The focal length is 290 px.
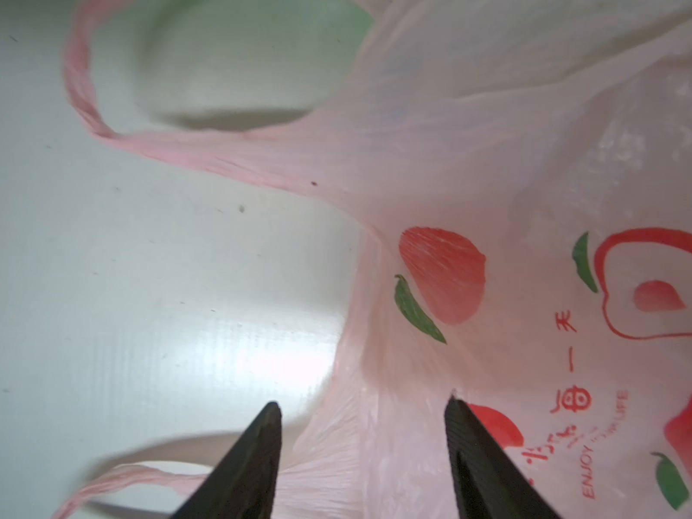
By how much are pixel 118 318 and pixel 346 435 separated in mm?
152

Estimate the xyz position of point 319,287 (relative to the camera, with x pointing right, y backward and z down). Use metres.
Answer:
(-0.015, -0.175, 0.015)

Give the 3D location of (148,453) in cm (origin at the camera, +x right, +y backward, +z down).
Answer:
(-12.0, -19.0, 11.1)

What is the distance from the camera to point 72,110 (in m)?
0.17

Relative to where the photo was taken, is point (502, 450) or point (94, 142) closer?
point (502, 450)

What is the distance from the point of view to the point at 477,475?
6.9 centimetres

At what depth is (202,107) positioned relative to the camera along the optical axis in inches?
6.70

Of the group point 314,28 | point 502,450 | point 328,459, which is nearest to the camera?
point 502,450

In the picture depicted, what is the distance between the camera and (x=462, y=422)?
8.0 centimetres

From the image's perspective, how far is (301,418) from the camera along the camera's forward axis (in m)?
0.18

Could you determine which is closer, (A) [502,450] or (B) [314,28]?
(A) [502,450]

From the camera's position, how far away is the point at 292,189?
0.17 meters

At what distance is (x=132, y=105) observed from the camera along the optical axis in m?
0.17

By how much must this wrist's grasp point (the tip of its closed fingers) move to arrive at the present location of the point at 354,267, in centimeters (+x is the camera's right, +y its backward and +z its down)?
(0.0, -7.7, -4.4)

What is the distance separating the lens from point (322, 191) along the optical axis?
0.556ft

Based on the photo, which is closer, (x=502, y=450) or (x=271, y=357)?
(x=502, y=450)

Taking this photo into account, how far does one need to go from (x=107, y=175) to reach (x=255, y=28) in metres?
0.12

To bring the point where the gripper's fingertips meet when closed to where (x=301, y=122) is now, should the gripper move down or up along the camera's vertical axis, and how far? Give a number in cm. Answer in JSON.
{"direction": "up", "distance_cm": 12.2}

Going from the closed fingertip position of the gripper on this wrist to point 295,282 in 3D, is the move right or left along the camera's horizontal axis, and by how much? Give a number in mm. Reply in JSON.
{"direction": "left", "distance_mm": 35}

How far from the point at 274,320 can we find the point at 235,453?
0.11 meters

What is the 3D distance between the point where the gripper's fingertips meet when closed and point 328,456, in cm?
11.1

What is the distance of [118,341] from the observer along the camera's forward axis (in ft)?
0.61

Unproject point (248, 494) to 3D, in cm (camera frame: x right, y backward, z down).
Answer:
(-2.3, -7.3, 5.3)

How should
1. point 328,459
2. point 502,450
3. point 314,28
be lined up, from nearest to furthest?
point 502,450 → point 314,28 → point 328,459

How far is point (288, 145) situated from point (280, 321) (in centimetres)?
9.7

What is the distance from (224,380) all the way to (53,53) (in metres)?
0.20

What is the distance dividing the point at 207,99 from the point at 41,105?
0.09 m
